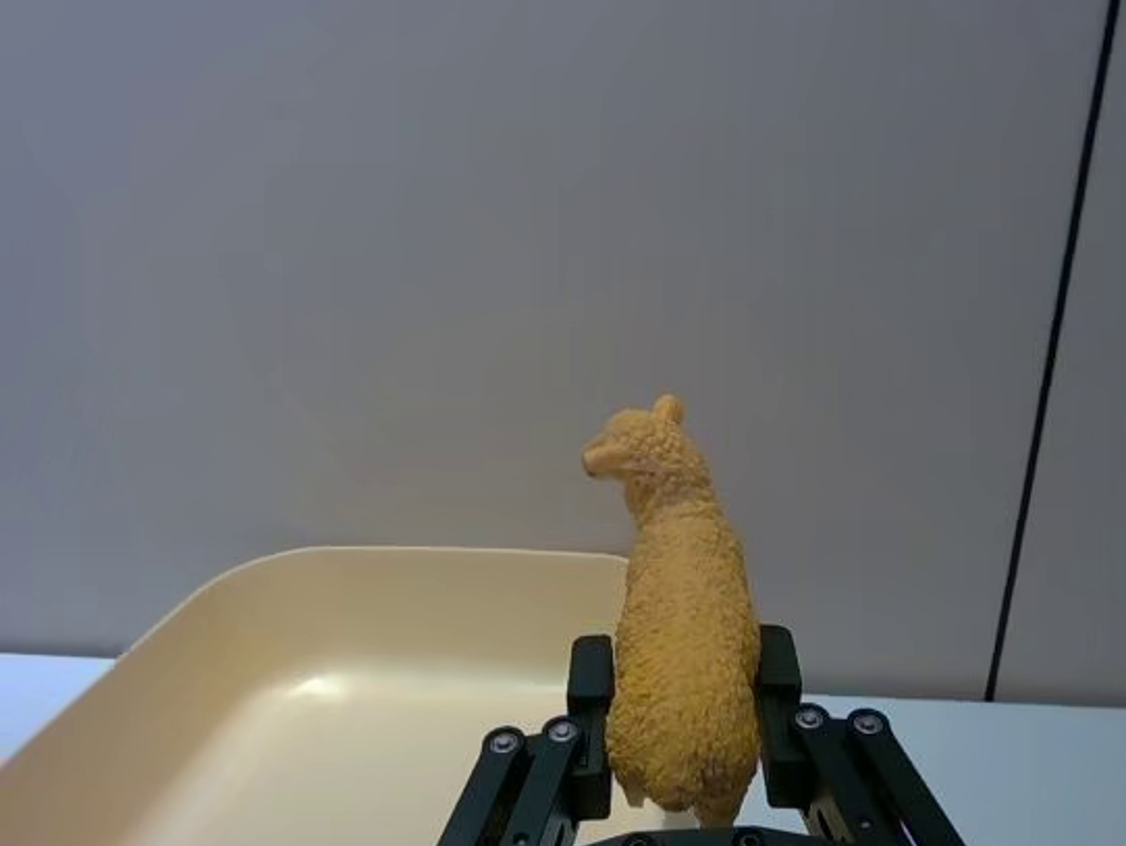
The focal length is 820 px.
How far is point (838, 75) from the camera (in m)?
0.294
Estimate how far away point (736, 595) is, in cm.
16.7
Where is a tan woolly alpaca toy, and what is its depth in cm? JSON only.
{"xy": [682, 614], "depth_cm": 16.1}
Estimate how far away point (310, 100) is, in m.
0.319
